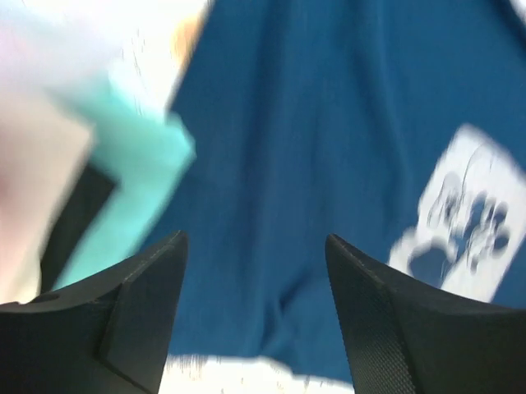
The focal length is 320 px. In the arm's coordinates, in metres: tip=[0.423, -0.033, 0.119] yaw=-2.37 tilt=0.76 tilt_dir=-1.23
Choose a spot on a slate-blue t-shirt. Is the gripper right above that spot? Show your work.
Slate-blue t-shirt: pixel (364, 121)
Spot straight below the gripper: (206, 199)
Error right in the image ≈ 0.134 m
Error up in the image ≈ 0.059 m
Image right, in the arm's axes = (cos(yaw), sin(yaw)) = (cos(-2.37), sin(-2.37)) = (-0.717, -0.697)
Image up, in the arm's axes = (-sin(yaw), cos(yaw)) = (0.697, -0.717)
Move = error right × image right + error up × image up = 0.134 × (-0.717, -0.697) + 0.059 × (0.697, -0.717) = (-0.055, -0.136) m
Target = tip + move = (0.423, -0.033) + (-0.055, -0.136) = (0.368, -0.169) m
Distance to move = √((-0.055)² + (-0.136)²) = 0.147 m
Lined up (within 0.02 m)? 0.147 ≥ 0.02, so no
